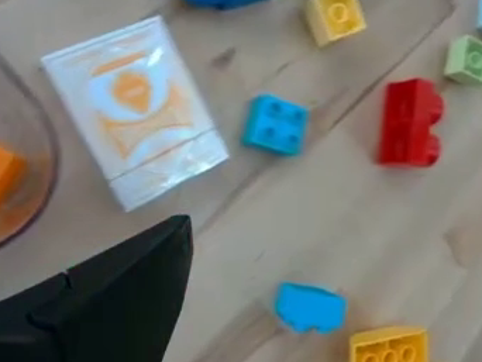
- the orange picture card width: 66 mm.
